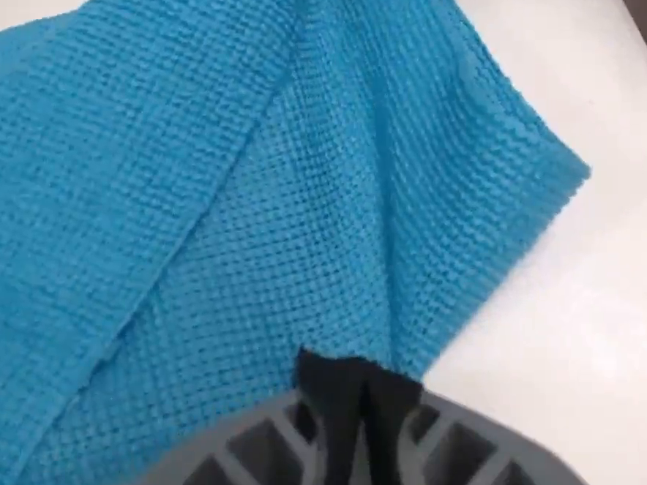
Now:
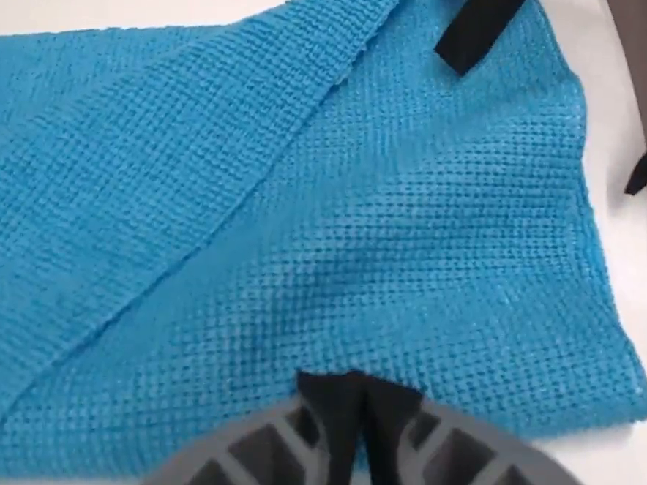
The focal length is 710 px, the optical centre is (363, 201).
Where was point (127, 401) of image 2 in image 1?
out of view
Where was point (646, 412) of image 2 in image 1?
out of view
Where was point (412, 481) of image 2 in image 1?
on the gripper
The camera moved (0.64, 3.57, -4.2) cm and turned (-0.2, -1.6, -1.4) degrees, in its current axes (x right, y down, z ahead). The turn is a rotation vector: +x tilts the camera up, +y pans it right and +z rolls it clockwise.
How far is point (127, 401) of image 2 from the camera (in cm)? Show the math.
In image 1: out of view, so can't triangulate
Depth by eye ≈ 12.6 cm
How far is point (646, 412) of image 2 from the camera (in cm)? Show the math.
In image 1: out of view, so can't triangulate
Depth by eye ≈ 12.8 cm
